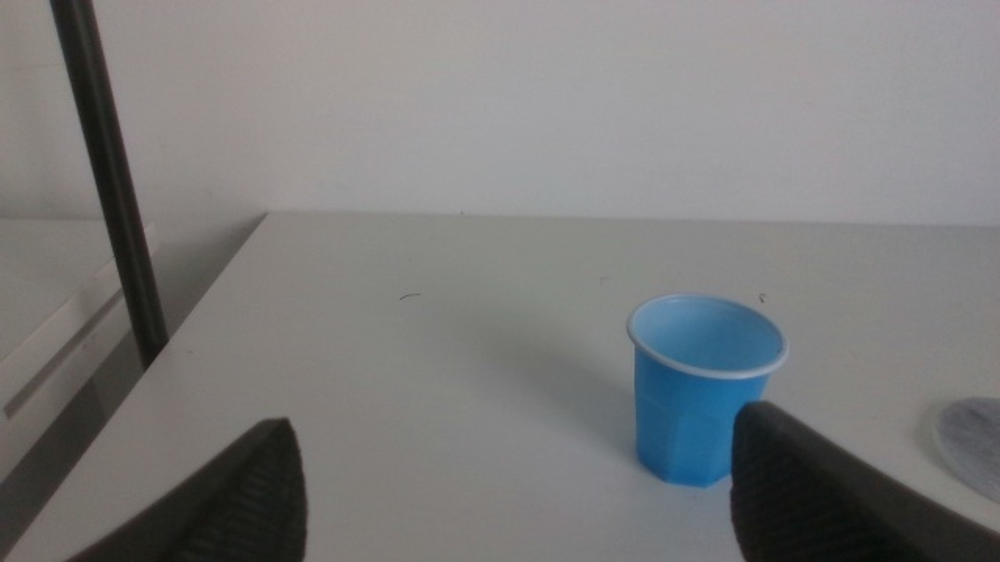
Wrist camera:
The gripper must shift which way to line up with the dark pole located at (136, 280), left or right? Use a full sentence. To center on the dark pole located at (136, 280), the arm must translate left.
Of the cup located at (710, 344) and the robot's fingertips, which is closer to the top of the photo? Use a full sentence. The cup located at (710, 344) is closer to the top edge than the robot's fingertips.
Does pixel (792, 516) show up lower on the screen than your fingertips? Yes.
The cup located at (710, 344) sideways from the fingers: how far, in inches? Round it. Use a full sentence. Compared with the fingertips, the cup located at (710, 344) sits off to the side by 4 in right.
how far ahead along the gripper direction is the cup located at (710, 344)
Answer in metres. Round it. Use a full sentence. For the fingertips to be even with the cup located at (710, 344), the arm must advance 0.22 m.
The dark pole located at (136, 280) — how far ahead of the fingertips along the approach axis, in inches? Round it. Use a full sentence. Projected onto the approach axis, the distance from the fingertips to the dark pole located at (136, 280) comes to 12 in.
